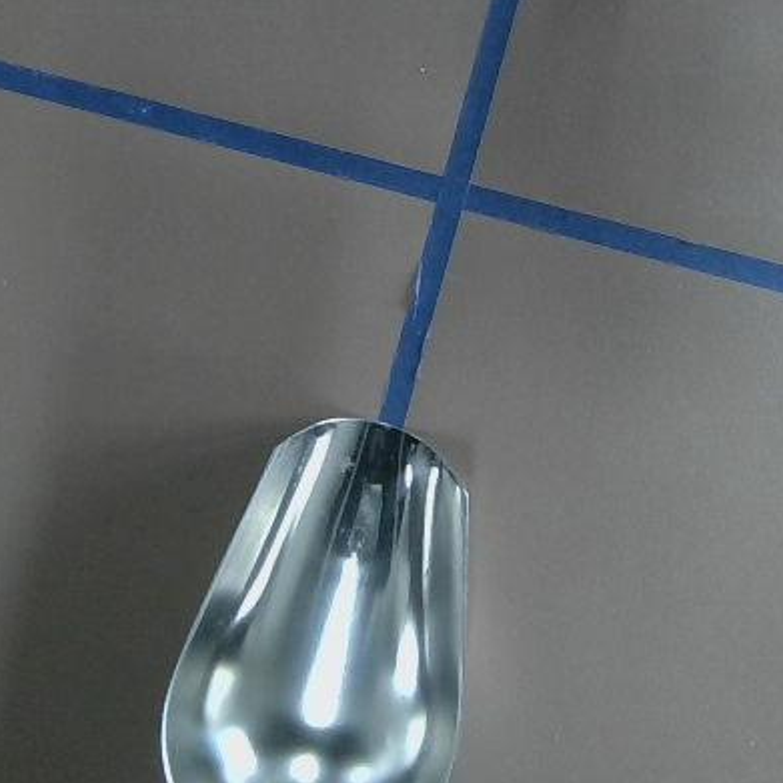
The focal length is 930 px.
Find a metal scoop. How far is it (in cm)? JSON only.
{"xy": [317, 675], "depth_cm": 31.6}
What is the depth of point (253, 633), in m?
0.315
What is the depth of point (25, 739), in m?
0.342
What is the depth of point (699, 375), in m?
0.343
